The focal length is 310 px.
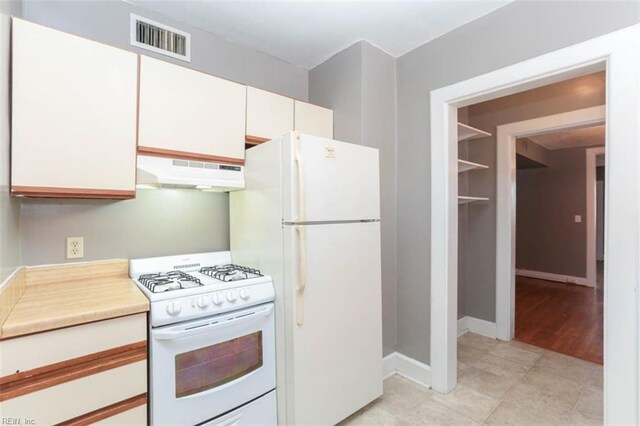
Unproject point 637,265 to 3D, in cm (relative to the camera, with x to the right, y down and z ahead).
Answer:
(155, 26, 149)

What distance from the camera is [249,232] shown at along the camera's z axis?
208 centimetres

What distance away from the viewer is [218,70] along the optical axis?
237 cm

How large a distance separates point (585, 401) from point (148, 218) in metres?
3.31

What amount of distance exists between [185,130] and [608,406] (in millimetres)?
2744

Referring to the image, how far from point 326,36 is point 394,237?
1.70 metres

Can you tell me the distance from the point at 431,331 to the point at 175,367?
1.80 meters

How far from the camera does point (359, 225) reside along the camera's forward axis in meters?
2.03

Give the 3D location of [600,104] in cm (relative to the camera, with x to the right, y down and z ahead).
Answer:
(252, -97, 274)

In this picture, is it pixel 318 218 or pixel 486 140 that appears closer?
pixel 318 218

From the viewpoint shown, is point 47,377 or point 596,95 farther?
point 596,95

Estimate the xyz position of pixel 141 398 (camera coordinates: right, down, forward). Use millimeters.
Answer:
(-819, 852, 1400)

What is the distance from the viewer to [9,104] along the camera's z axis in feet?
4.59

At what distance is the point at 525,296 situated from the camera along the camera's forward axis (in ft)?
16.1

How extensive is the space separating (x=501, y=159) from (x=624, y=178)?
1917 millimetres

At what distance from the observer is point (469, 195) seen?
3.63 m

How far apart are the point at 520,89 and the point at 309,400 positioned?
92.7 inches

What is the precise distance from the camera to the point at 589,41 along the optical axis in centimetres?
165

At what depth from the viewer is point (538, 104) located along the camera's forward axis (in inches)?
123

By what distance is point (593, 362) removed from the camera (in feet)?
8.89

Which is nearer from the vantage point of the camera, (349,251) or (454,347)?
(349,251)

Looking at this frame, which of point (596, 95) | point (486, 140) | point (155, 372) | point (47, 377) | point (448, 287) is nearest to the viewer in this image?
point (47, 377)

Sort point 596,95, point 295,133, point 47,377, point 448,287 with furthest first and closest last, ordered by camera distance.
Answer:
point 596,95 > point 448,287 > point 295,133 > point 47,377
